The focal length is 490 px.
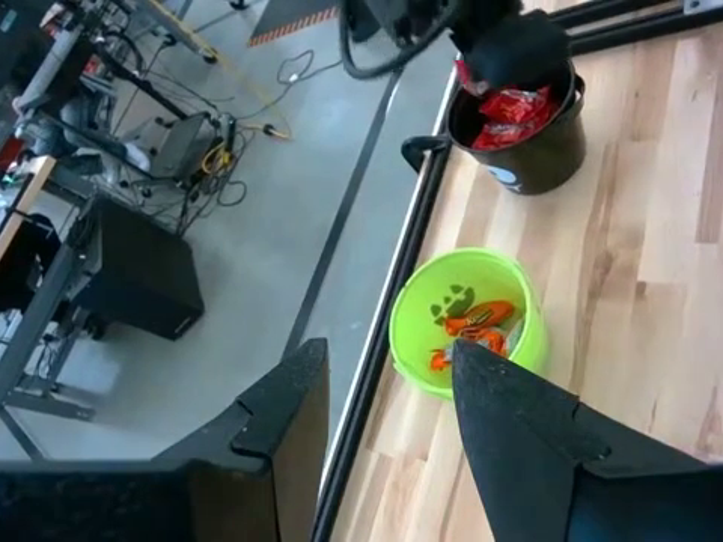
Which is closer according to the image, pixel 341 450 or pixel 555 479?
pixel 555 479

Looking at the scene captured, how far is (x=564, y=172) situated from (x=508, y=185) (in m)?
0.07

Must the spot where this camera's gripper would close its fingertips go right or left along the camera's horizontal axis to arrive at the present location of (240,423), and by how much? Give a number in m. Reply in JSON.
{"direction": "left", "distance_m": 0.024}

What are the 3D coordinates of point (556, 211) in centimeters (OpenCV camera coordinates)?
(23.0, -7.0, 58.2)

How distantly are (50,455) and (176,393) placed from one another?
1.14 metres

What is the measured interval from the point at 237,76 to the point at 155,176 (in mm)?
928

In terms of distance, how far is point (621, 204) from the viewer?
1.768ft

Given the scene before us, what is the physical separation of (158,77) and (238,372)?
2.97 metres

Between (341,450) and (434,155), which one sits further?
(434,155)

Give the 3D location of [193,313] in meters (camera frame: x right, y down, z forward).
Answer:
(-0.846, 0.216, 2.426)

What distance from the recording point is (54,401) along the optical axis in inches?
101.74

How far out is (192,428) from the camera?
2.16 metres

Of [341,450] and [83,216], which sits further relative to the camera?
[83,216]

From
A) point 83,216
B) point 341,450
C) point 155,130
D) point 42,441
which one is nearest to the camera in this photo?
point 341,450

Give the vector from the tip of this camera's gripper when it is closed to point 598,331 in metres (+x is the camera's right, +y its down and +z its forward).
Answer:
(0.231, 0.041, 0.386)

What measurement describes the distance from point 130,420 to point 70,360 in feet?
3.25

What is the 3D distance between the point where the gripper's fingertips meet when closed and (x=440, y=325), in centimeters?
45.8

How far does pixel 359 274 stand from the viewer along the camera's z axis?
6.349 feet

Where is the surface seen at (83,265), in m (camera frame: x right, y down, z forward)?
(-1.249, -0.024, 2.144)

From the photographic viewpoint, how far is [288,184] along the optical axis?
250.7cm

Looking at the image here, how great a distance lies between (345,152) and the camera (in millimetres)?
2329

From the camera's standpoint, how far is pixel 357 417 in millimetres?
609

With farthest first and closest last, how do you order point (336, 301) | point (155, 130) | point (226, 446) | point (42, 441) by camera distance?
point (155, 130) → point (42, 441) → point (336, 301) → point (226, 446)

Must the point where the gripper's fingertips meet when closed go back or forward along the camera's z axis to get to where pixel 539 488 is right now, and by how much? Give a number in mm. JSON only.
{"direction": "back", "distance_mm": 41}

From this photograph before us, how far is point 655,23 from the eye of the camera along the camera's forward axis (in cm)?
59.1

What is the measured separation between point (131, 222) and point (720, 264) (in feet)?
8.26

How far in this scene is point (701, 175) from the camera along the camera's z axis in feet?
1.65
